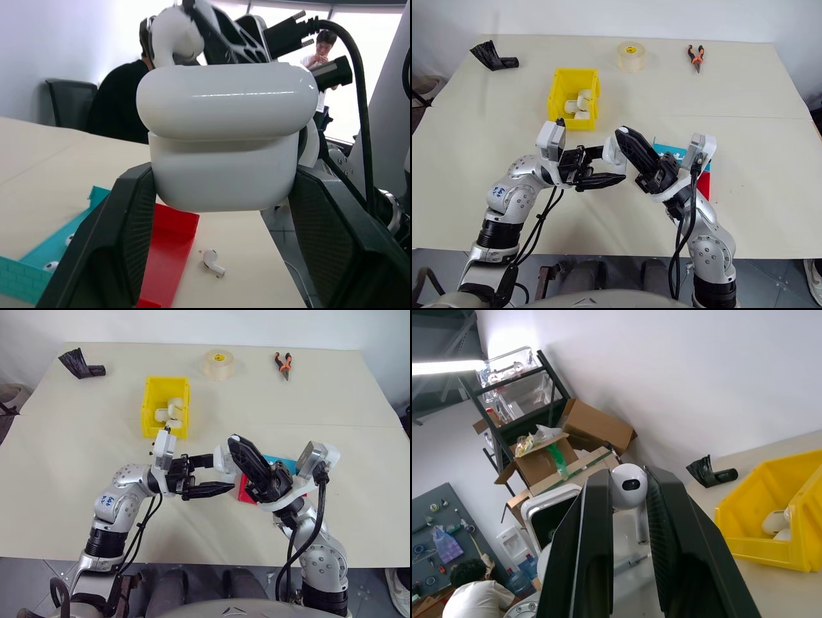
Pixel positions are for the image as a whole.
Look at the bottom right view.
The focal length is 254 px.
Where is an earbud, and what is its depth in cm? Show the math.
Pixel: (627, 486)
Edge pixels: (628, 463), (631, 508)
Size in pixels = sqrt((631 - 628)^2 + (508 - 463)^2) = 45 px
Real size: about 1.8 cm
Distance = focal length * real size / size in pixels = 254 * 1.8 / 45 = 10.2 cm
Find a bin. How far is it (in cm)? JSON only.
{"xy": [752, 515], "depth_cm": 40.0}
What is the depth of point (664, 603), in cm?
7.0
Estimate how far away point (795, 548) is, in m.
0.277
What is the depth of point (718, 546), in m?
0.063
